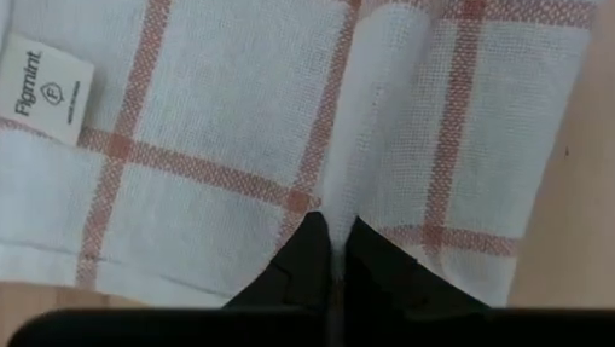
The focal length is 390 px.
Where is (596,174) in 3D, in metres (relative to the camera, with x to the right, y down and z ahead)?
(0.095, 0.000, 0.130)

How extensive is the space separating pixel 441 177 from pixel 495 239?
26 mm

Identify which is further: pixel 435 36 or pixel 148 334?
pixel 435 36

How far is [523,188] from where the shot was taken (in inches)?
4.85

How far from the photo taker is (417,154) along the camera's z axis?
12.1 cm

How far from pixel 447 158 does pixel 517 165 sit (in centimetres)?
2.2

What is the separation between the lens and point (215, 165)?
121 millimetres

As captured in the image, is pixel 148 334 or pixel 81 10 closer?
pixel 148 334

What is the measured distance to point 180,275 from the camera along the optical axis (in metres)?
0.124

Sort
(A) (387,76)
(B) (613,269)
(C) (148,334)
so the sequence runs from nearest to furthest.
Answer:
(C) (148,334) < (A) (387,76) < (B) (613,269)

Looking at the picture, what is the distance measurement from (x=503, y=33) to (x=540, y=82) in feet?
0.062

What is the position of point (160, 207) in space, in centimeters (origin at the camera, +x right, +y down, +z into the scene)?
(-4.6, 1.1, 12.2)

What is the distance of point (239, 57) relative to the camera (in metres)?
0.119

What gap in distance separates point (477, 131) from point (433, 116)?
0.015 metres

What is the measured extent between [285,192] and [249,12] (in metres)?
0.056

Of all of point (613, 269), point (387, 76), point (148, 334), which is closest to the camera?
point (148, 334)

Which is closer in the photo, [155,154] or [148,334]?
[148,334]

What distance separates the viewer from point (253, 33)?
0.118m

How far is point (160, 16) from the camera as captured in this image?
11.6 centimetres

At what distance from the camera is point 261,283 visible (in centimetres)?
6.6

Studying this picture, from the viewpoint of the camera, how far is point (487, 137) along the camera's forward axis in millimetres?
121

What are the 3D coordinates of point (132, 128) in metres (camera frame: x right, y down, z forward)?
(-0.054, -0.014, 0.119)

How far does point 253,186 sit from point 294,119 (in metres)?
0.025
